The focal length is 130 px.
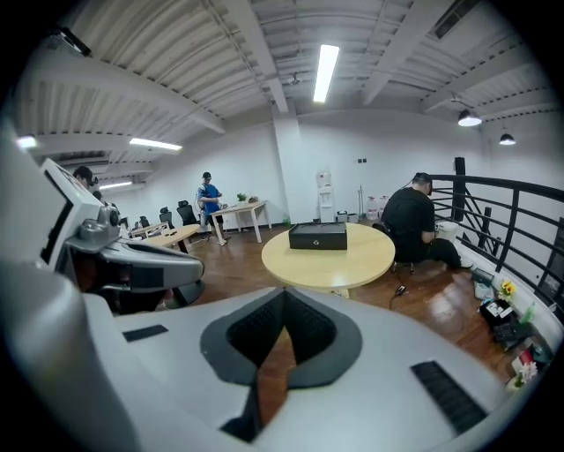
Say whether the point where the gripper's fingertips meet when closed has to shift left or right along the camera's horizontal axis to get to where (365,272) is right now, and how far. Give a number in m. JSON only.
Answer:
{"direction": "right", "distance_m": 0.256}

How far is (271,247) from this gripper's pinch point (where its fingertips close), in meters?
0.54

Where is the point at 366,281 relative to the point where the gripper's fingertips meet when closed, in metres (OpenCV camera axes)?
(0.243, 0.111, 0.218)

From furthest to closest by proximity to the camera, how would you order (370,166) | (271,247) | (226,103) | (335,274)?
(370,166)
(226,103)
(271,247)
(335,274)

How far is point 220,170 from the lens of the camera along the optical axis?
10.736 ft

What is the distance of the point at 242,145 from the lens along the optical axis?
2983 mm

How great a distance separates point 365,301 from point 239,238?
2733 mm

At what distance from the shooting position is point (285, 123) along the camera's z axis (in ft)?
8.27

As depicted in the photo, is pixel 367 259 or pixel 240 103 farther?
pixel 240 103

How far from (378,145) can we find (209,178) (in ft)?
12.75

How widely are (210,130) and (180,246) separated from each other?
3319 millimetres

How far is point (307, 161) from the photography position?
2845 mm

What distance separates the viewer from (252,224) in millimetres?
3547

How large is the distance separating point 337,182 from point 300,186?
86.6 centimetres

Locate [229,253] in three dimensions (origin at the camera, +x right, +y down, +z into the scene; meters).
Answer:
(-0.985, 0.563, 2.336)

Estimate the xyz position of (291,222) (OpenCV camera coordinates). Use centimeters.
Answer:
(20.3, -3.3, 318.5)

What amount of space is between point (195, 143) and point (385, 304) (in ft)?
16.66

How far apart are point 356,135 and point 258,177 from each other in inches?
98.96

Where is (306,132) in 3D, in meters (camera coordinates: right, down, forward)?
(0.531, -2.054, 2.664)

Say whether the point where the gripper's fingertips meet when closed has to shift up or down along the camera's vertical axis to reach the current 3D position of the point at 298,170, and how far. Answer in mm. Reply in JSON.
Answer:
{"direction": "up", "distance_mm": 1210}

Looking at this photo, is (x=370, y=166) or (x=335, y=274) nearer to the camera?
(x=335, y=274)

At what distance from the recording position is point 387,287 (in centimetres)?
100.6

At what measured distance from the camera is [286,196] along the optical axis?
301.7cm

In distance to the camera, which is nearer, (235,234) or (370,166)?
(370,166)

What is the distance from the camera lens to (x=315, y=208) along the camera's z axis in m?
3.09

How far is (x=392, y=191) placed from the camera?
8.584 feet

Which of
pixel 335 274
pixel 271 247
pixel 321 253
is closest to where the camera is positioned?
pixel 335 274
